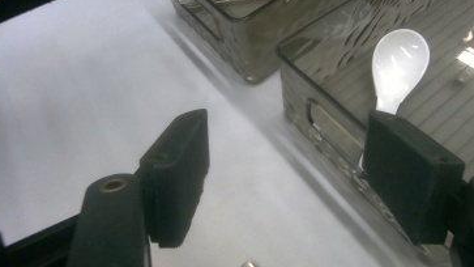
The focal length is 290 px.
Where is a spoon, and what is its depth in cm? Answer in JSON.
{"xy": [402, 53], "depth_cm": 23.1}
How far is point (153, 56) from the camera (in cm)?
29.2
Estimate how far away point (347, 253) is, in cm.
18.0
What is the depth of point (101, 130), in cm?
25.1
